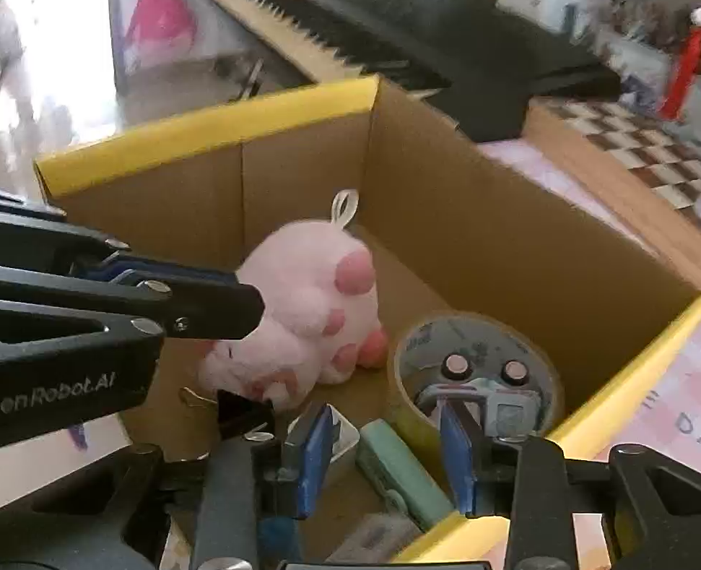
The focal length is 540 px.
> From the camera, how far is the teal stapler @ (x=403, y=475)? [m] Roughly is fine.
0.24 m
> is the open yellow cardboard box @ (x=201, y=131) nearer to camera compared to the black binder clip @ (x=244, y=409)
no
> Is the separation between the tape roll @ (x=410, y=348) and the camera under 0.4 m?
yes
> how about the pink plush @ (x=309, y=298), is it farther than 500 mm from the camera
no
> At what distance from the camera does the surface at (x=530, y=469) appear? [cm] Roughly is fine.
8 cm
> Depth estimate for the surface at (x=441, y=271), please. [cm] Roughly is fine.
34 cm
